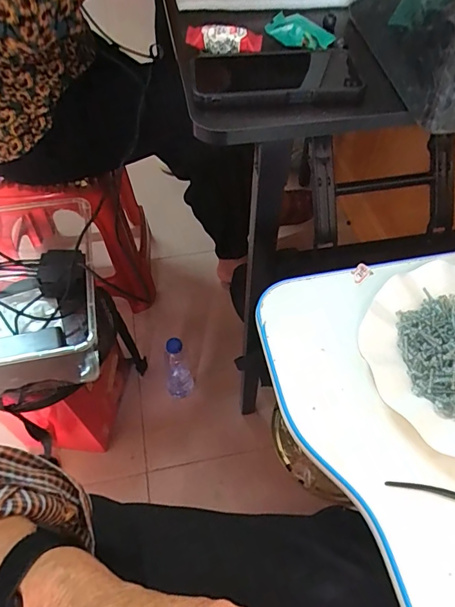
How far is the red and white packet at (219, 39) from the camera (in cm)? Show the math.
Edge pixels: (185, 39), (262, 39)
Physical size ≈ 7.9 cm
Size in pixels = 262 - 185 = 77 px
Focal length ≈ 430 px
Depth = focal length * physical size / size in pixels = 430 * 7.9 / 77 = 44.1 cm
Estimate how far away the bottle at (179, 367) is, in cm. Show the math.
Edge pixels: (178, 338), (181, 398)
Physical size ≈ 13.2 cm
Size in pixels = sqrt((181 - 178)^2 + (398 - 338)^2) = 60 px
Depth = focal length * physical size / size in pixels = 430 * 13.2 / 60 = 94.6 cm
